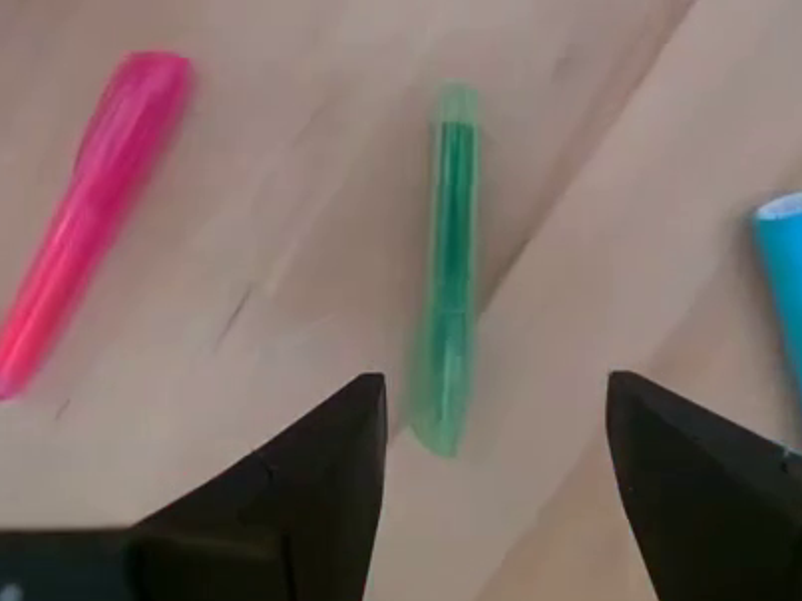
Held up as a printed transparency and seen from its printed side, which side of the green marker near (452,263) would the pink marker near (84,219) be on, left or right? left
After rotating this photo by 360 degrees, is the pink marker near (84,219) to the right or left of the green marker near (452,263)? left
